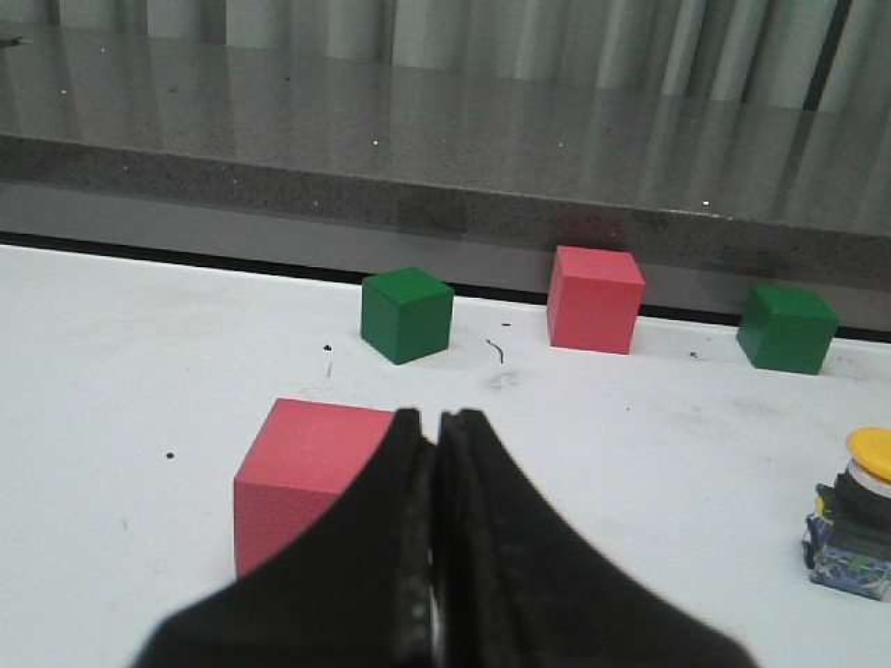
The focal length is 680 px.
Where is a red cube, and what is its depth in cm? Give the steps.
Pixel: (595, 295)
Opposite edges: (589, 350), (600, 249)
Span in pixels = √((600 - 589)² + (350 - 249)²) = 102 px
Physical span ≈ 8.0 cm
Distance = focal length × physical span / span in pixels = 680 × 8.0 / 102 = 53.3 cm
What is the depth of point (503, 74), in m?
1.127
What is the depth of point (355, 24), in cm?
110.6
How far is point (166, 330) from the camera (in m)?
0.488
